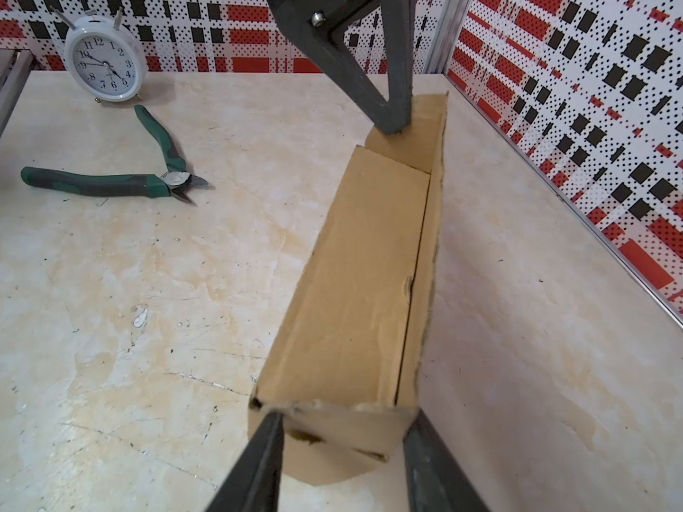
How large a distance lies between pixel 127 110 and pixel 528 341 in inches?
22.18

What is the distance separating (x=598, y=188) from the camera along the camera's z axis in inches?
18.88

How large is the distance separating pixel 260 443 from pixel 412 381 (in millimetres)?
52

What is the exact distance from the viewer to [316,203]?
388 mm

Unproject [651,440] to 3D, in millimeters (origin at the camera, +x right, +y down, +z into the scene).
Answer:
(272, 152, 284)

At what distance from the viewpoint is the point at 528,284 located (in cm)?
36.6

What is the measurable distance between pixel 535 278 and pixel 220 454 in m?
0.361

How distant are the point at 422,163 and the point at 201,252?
0.787 ft

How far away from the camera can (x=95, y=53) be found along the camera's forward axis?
0.394 meters

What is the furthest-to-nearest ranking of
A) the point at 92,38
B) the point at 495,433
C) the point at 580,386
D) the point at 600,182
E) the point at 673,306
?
the point at 600,182
the point at 673,306
the point at 92,38
the point at 580,386
the point at 495,433

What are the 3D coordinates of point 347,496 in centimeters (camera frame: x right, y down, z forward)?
(0.4, 15.7, 22.6)

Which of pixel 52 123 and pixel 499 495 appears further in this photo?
pixel 52 123

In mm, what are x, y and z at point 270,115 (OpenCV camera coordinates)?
(-108, -201, 480)

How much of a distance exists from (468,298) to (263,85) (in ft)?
1.462

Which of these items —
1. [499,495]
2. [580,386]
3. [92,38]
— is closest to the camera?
[499,495]

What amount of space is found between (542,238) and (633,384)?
17.4 centimetres

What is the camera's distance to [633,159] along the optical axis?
1.418ft

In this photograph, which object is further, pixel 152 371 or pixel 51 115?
pixel 51 115

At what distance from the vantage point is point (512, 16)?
1.792ft

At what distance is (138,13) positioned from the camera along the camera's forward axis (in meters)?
0.488

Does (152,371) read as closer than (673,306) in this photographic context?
Yes

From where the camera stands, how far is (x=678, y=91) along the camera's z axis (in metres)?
0.376

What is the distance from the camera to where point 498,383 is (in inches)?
11.50
